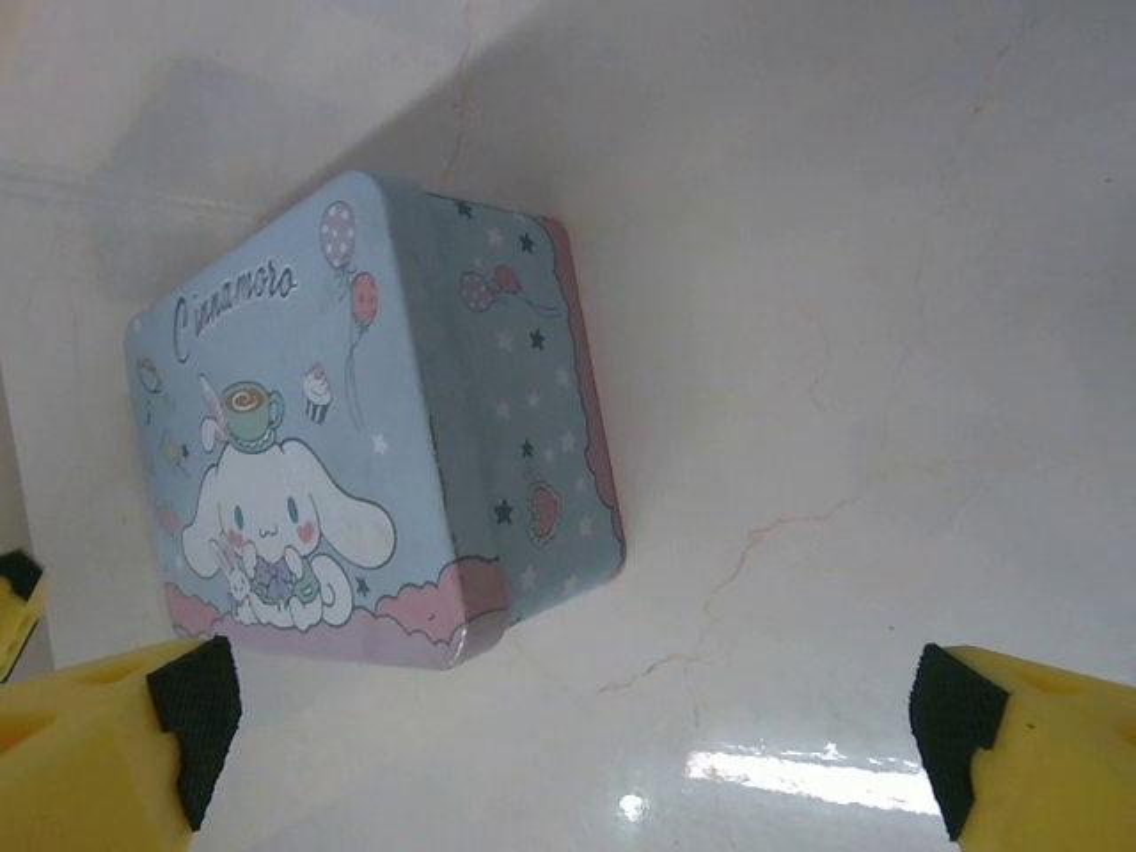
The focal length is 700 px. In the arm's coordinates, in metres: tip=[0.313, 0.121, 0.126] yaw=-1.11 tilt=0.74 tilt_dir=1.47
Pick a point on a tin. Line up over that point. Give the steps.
Tin: at (355, 426)
Going straight down, the gripper lands at: (836, 521)
Error right in the image ≈ -0.102 m
Error up in the image ≈ 0.024 m
Image right, in the arm's axes = (cos(yaw), sin(yaw)) = (cos(-1.11), sin(-1.11)) = (0.445, -0.896)
Image up, in the arm's axes = (-sin(yaw), cos(yaw)) = (0.896, 0.445)
Move = error right × image right + error up × image up = -0.102 × (0.445, -0.896) + 0.024 × (0.896, 0.445) = (-0.024, 0.102) m
Target = tip + move = (0.313, 0.121) + (-0.024, 0.102) = (0.289, 0.223) m
Distance to move = √((-0.024)² + 0.102²) = 0.105 m
Lined up before moving (within 0.02 m)? 0.105 ≥ 0.02, so no
